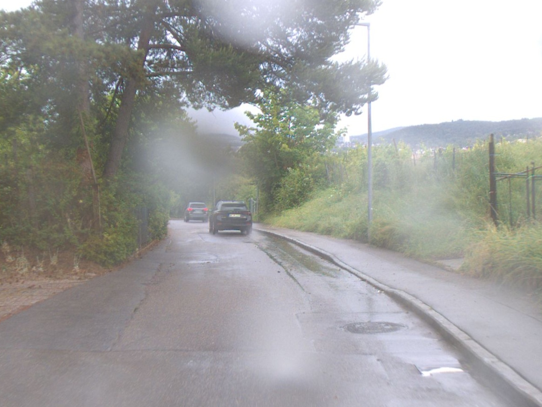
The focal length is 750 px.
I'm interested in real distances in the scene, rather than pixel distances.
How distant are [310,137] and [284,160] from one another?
6.90ft

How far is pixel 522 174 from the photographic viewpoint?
740 inches

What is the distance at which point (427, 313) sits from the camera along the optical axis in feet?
29.7

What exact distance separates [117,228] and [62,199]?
1517 millimetres

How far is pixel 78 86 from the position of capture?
16.0 m

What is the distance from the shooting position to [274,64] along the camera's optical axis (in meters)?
18.1

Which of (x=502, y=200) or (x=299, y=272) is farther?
(x=502, y=200)

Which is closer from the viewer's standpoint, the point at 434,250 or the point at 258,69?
the point at 434,250

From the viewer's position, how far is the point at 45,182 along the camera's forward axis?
591 inches

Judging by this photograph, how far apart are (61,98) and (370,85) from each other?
7.41 m

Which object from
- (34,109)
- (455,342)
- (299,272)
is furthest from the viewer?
(299,272)

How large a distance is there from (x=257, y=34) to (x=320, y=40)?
104 inches

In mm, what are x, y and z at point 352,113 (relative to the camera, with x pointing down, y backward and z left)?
(-2105, -18380, -2009)

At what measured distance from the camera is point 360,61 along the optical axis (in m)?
17.5

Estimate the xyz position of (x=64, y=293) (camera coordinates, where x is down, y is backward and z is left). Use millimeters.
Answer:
(1316, -11563, 3152)

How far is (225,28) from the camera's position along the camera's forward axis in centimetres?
1712

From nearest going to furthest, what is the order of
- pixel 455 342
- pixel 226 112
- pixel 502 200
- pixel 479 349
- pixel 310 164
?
pixel 479 349 → pixel 455 342 → pixel 502 200 → pixel 226 112 → pixel 310 164

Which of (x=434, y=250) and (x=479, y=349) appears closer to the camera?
(x=479, y=349)

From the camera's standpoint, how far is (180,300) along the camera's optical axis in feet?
35.4

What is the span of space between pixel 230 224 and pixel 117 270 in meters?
17.2

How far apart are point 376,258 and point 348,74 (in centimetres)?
420

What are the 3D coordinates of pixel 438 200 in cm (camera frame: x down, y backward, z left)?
(-6, -1957, -440)

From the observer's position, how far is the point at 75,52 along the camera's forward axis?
43.0 feet
